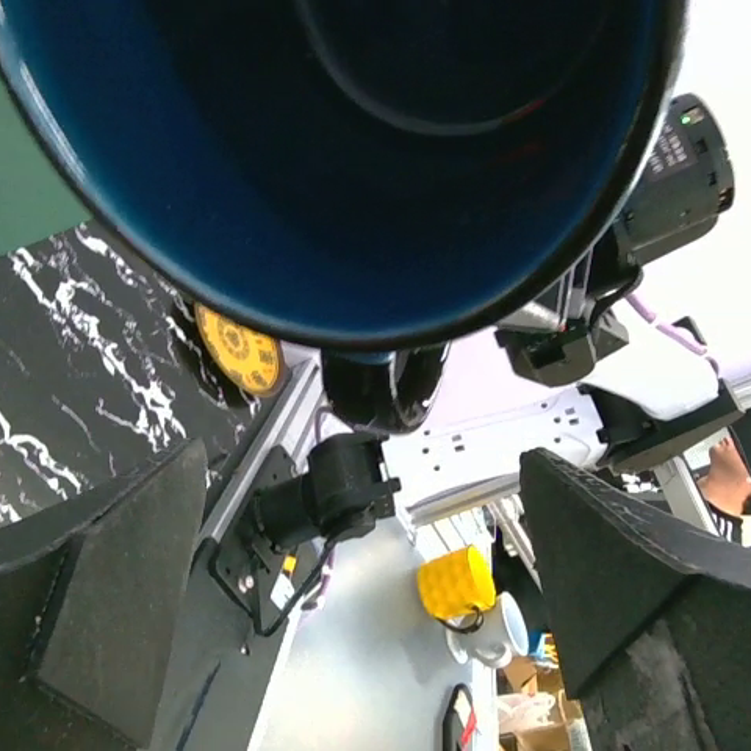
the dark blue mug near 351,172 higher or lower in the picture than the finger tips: higher
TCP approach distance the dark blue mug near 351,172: 1.9 cm
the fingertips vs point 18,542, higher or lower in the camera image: higher
